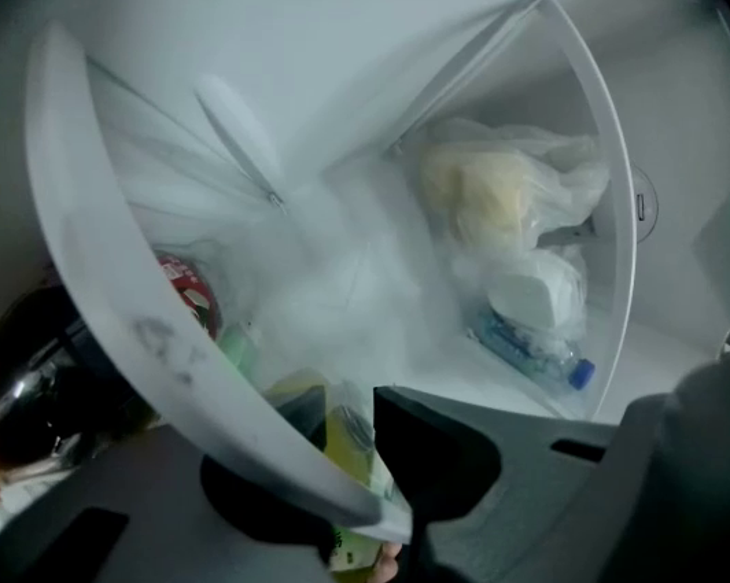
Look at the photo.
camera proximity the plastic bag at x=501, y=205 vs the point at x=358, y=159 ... The plastic bag at x=501, y=205
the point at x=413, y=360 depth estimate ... 0.403 meters
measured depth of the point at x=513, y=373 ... 0.297 meters
